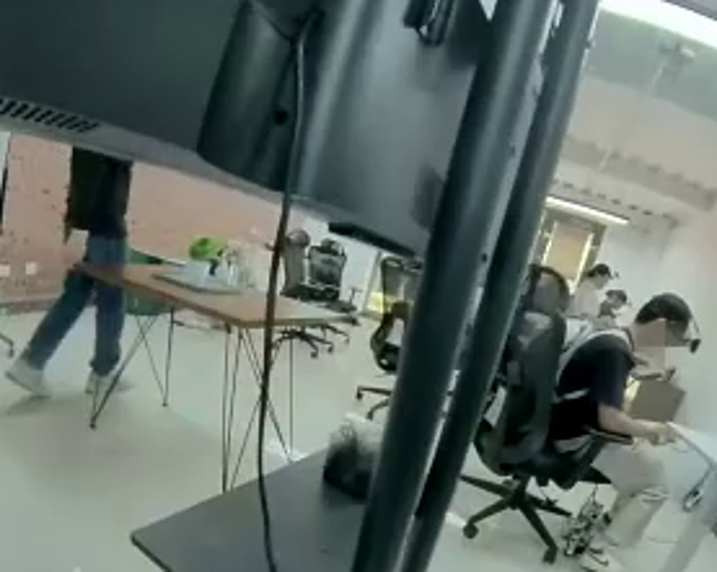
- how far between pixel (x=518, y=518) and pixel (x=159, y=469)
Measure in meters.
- About 1.694 meters.
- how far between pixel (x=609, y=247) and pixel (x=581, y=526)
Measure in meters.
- About 4.042 meters.
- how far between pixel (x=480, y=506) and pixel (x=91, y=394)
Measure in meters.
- About 2.189 meters.
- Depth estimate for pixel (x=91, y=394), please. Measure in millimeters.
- About 1998 millimeters.
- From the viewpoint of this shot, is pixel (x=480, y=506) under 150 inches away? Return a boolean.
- True
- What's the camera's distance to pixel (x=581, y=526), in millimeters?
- About 1373 millimeters.
